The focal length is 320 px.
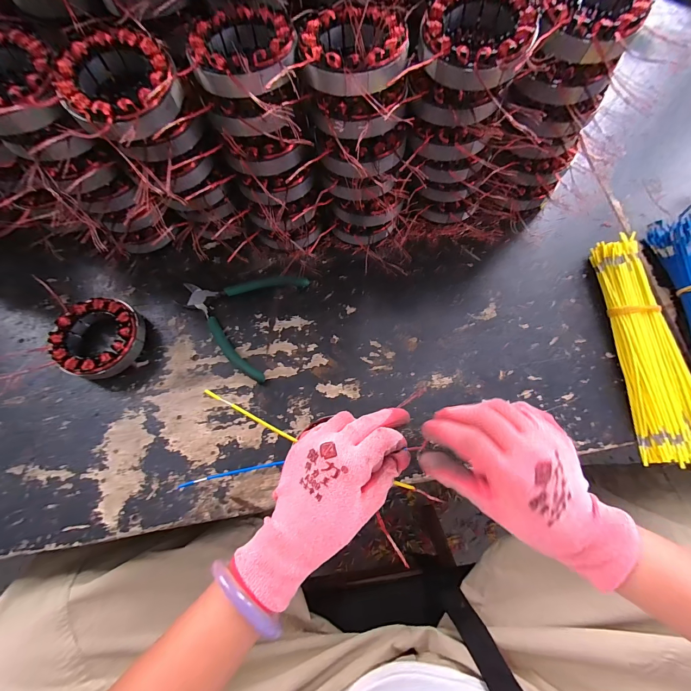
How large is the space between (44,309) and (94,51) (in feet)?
0.922

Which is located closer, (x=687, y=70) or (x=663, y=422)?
(x=663, y=422)

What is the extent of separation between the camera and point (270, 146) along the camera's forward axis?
0.301 metres

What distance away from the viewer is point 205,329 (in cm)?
37.5

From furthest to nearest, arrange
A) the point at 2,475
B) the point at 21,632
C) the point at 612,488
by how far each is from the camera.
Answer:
the point at 612,488 → the point at 2,475 → the point at 21,632

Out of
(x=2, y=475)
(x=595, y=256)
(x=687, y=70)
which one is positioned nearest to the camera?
(x=2, y=475)

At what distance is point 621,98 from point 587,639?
2.251ft

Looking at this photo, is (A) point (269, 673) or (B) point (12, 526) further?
(A) point (269, 673)

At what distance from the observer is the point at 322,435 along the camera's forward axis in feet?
0.865

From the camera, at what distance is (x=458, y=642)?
34.8cm

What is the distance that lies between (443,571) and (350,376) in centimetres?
57.6

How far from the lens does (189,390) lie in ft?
1.153

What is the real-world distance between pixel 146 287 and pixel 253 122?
0.239 meters

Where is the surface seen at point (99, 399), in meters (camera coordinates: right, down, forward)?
(-0.265, 0.058, 0.350)

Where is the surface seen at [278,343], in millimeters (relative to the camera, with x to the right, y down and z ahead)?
(-76, -2, 370)

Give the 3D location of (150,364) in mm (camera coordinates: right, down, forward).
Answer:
(-220, 21, 365)

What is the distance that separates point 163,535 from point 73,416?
17.1 centimetres

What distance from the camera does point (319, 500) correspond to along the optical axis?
0.237 m

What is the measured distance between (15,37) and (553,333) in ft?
1.811

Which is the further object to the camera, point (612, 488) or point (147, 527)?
point (612, 488)

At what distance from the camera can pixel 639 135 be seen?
45.1 cm

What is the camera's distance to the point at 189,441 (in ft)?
1.095

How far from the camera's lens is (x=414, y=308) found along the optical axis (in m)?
0.381
